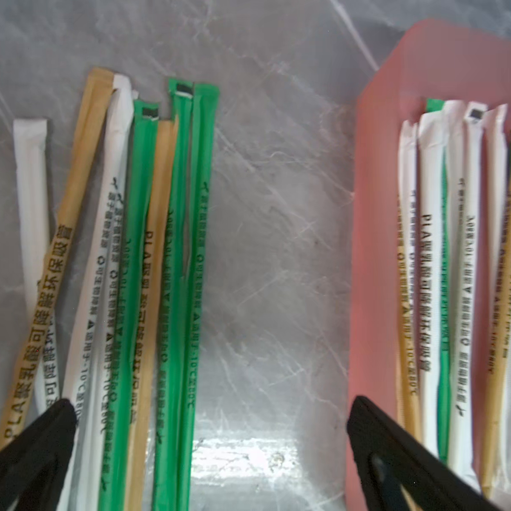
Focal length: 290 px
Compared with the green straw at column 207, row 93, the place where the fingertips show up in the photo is lower.
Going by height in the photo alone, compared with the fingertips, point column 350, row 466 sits lower.
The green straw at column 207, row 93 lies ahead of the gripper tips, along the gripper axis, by 5.0 in.
